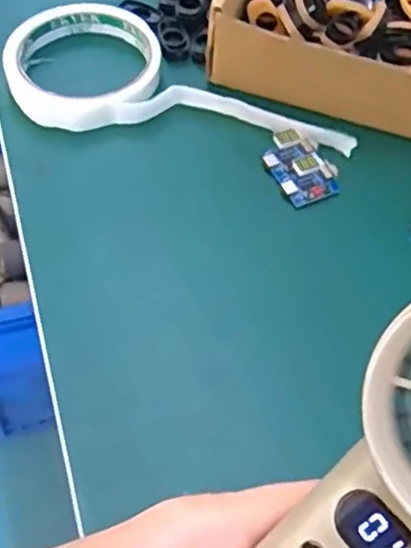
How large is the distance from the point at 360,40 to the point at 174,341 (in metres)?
0.234

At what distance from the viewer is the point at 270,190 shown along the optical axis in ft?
1.459

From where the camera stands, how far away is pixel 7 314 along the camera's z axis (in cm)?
75.5

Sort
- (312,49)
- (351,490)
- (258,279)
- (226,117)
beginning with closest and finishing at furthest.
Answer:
1. (351,490)
2. (312,49)
3. (226,117)
4. (258,279)

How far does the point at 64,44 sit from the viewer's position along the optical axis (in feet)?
1.464

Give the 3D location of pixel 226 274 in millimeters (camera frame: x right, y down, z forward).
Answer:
(14, 0, 472)

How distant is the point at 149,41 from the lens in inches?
17.03

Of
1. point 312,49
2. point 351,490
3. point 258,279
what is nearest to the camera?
point 351,490

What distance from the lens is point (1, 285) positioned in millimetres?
1026

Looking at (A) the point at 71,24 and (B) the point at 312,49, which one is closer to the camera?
(B) the point at 312,49

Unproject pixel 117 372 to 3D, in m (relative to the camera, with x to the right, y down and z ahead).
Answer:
(-0.060, 0.067, 0.493)

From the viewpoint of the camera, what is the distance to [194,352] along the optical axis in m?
0.493

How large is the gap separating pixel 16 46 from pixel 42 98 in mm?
42

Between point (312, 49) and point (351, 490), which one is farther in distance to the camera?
point (312, 49)

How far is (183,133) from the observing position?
0.423 meters

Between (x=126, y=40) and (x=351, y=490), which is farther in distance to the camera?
(x=126, y=40)

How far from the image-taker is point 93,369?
48.8 centimetres

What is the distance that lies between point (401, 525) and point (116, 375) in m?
0.343

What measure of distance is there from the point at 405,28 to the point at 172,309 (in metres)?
0.240

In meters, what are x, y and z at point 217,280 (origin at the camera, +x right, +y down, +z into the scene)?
(0.008, 0.004, 0.475)

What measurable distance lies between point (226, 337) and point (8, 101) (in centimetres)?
20.9

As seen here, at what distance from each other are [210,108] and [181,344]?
6.51 inches

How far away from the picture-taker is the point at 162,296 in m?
0.477
